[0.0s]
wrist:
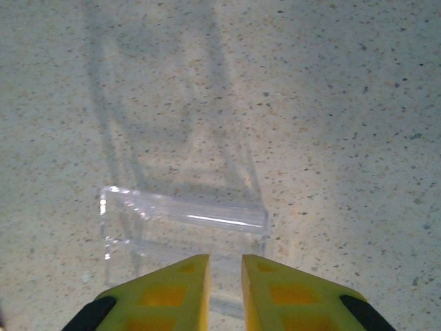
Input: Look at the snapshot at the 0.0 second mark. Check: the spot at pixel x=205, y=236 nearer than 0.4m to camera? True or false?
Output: true
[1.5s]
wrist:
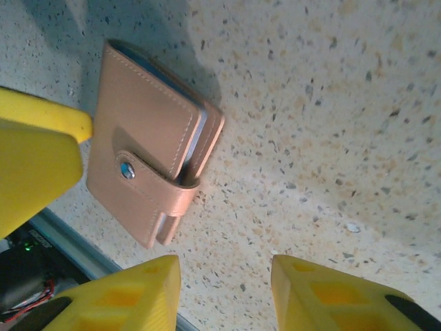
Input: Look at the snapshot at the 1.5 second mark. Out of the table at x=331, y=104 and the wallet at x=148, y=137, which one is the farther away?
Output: wallet
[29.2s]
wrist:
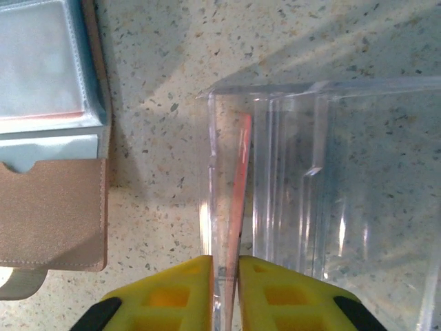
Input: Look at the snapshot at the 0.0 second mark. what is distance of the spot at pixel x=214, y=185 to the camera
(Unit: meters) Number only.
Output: 0.215
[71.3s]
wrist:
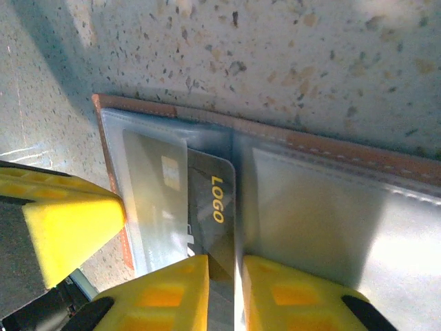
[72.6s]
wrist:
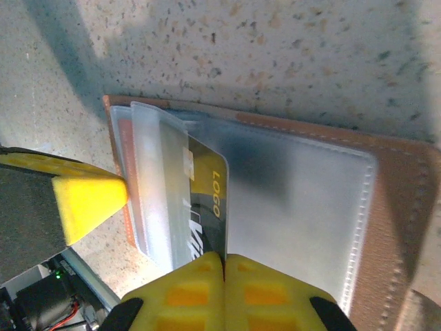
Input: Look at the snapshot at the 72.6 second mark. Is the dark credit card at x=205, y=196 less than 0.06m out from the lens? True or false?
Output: false
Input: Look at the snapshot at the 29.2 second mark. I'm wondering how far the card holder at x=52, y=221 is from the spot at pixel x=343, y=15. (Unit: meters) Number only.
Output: 0.174
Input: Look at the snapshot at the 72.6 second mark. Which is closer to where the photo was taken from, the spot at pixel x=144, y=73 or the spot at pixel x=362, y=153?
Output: spot at pixel x=362, y=153
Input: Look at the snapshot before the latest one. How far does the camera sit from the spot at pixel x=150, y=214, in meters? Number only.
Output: 0.112
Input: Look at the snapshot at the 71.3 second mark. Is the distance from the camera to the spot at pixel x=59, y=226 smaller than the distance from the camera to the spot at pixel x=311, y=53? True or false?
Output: false
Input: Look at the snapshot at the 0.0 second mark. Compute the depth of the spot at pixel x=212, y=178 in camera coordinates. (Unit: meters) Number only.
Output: 0.216
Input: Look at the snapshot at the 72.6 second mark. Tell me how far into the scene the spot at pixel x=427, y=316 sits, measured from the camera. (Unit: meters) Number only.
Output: 0.076
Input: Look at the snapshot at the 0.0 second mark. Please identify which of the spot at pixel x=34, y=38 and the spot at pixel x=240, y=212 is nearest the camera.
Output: spot at pixel x=240, y=212
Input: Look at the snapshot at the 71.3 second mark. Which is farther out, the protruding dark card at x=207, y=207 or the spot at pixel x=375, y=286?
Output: protruding dark card at x=207, y=207
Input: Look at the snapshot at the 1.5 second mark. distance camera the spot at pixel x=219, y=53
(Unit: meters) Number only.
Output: 0.123
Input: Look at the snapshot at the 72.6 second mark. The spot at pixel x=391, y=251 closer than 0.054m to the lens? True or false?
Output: false
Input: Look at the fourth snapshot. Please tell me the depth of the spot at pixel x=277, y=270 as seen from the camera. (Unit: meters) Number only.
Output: 0.076
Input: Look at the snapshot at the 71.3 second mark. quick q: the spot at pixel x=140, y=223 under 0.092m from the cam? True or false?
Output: false
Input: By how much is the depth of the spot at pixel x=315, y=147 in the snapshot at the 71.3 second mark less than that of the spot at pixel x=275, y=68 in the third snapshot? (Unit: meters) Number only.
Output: 0.062
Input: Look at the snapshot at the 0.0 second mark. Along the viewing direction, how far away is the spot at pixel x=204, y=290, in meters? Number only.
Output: 0.073
